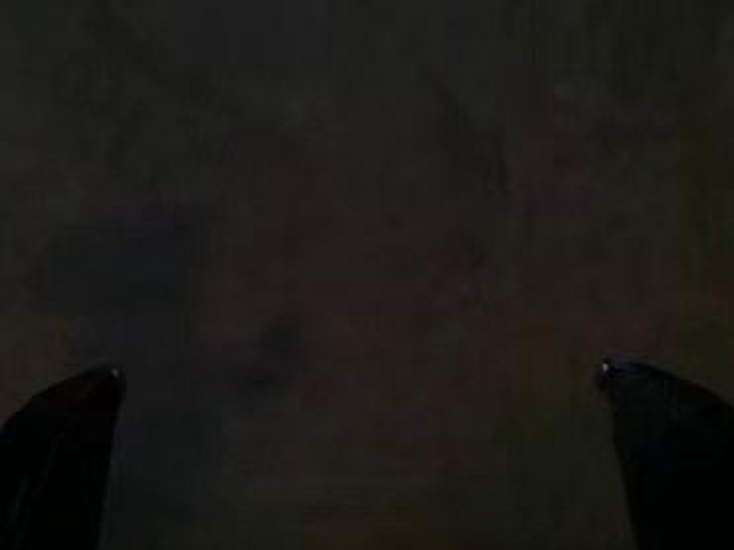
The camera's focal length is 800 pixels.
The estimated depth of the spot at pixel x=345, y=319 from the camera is 14.5 in.
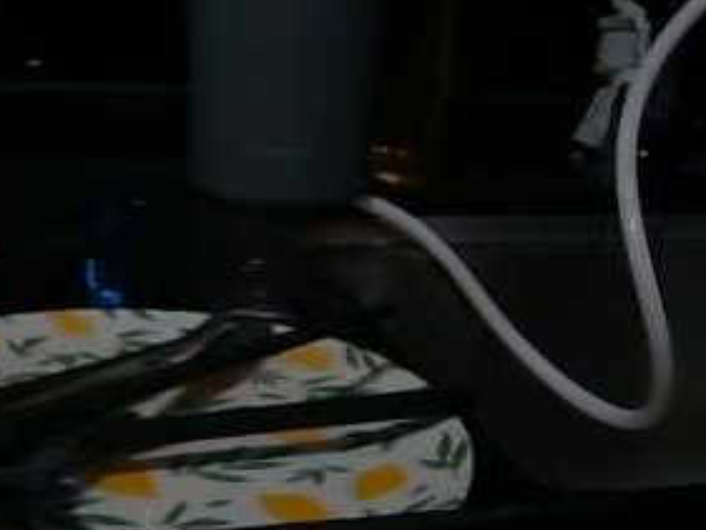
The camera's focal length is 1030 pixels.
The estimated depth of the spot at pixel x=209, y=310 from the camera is 15.5 in.
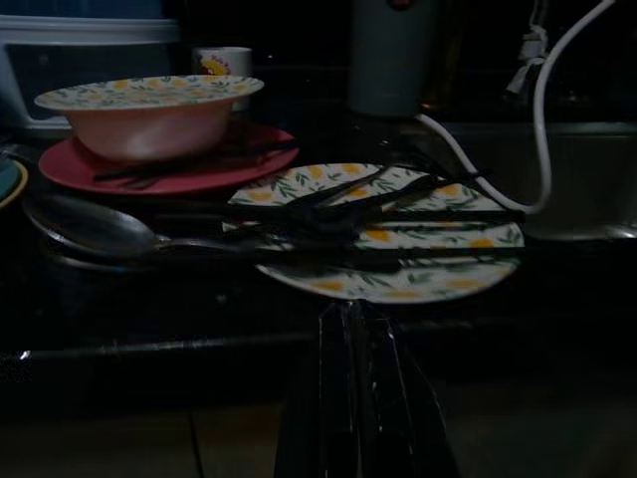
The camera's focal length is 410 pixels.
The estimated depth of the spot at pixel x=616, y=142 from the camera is 26.0 in.
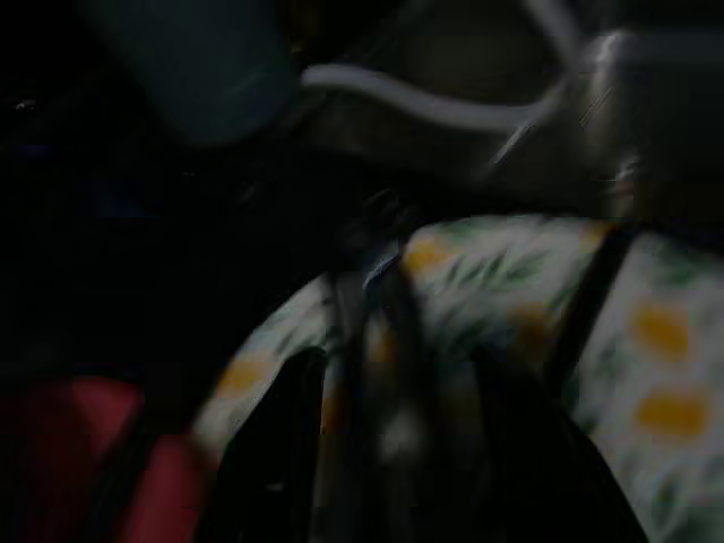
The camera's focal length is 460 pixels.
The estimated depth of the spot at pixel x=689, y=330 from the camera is 4.9 in.
